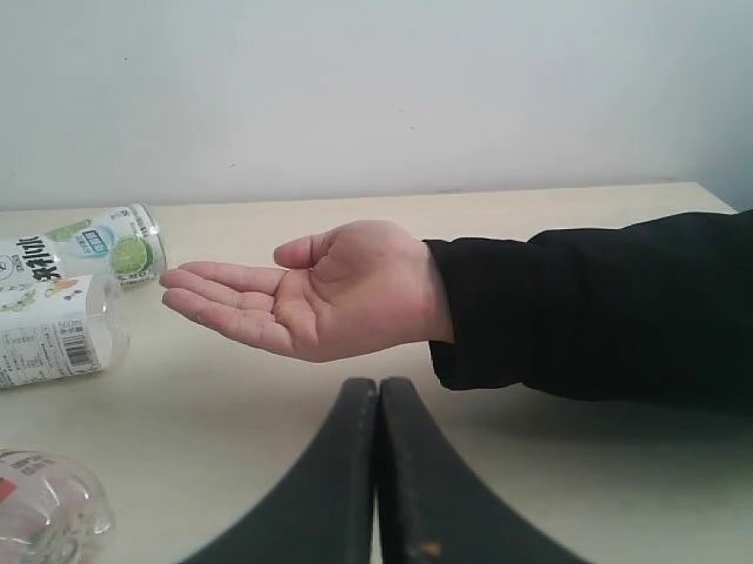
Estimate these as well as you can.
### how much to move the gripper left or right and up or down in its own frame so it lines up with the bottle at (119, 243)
7.9 inches to the left and 3.0 inches down

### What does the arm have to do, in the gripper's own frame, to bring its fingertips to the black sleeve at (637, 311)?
5.0 inches to the right, 1.9 inches down and 6.0 inches forward

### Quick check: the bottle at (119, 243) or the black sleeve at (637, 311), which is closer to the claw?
The black sleeve

